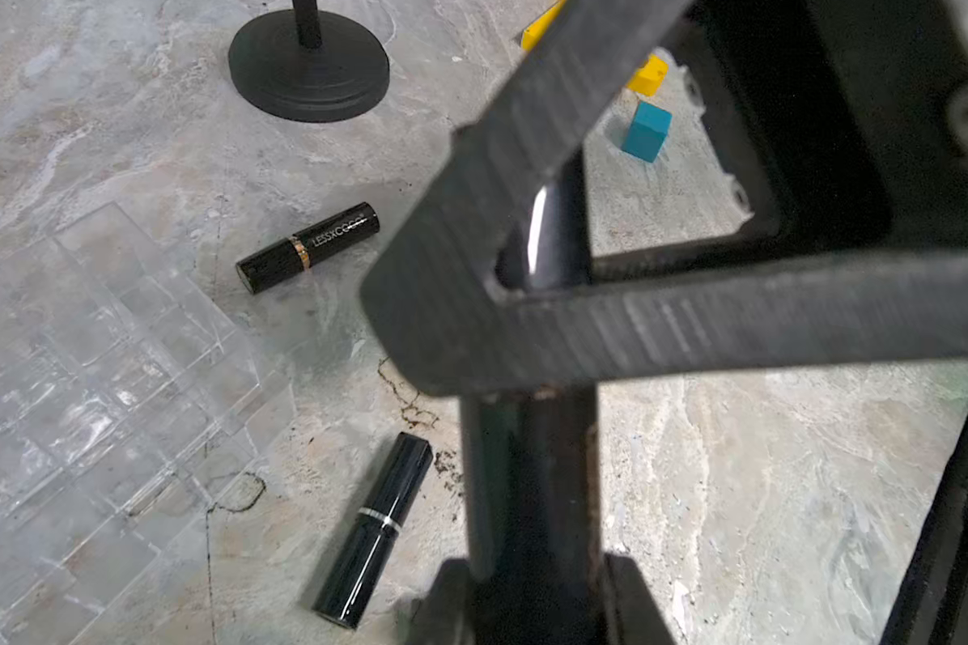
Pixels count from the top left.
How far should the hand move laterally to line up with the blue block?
Measured left/right from the fingertips, the blue block sits 8 cm right.

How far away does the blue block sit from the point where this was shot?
The estimated depth of the blue block from the camera is 44 cm.

